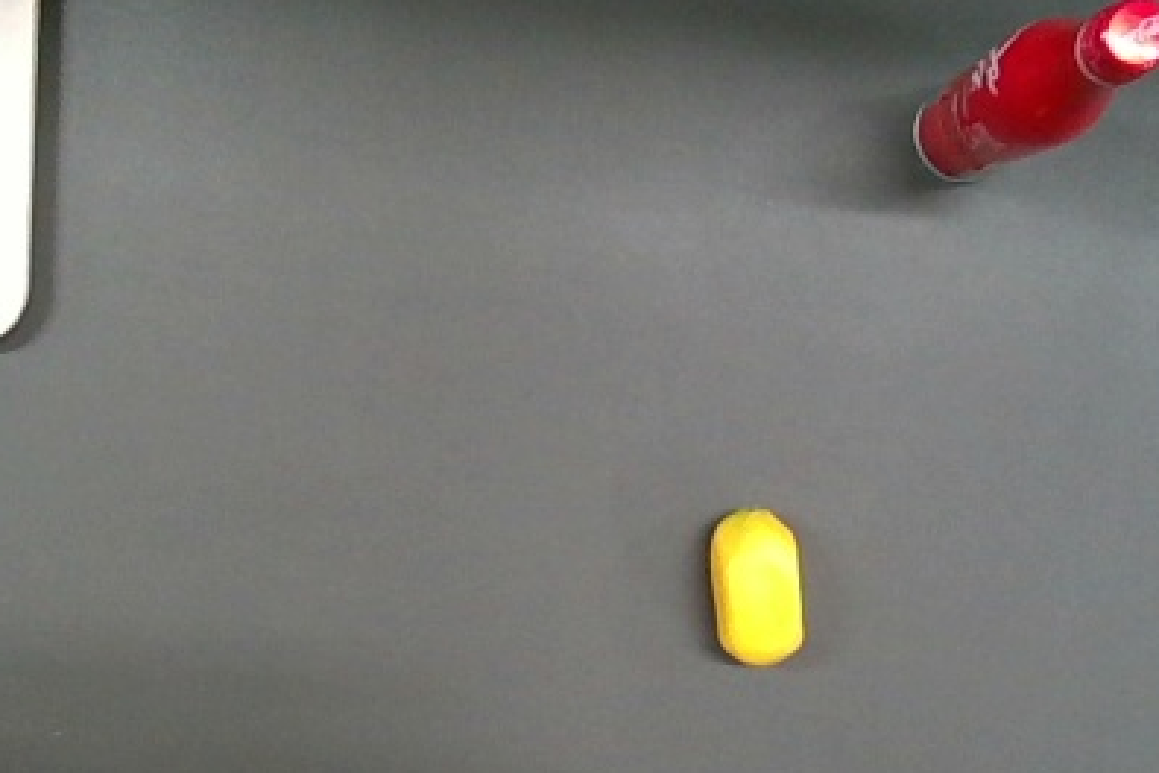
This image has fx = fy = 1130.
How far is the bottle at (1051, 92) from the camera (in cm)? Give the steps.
Physical size ≈ 4.9 cm
Edges: (1012, 39), (1081, 134)
Apparent size = √((1081 - 1012)² + (134 - 39)²) = 117 px
Distance from the camera = focal length × physical size / apparent size = 1130 × 4.9 / 117 = 47.3 cm
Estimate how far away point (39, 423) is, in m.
0.605
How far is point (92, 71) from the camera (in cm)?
58.1
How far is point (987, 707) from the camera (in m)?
0.623
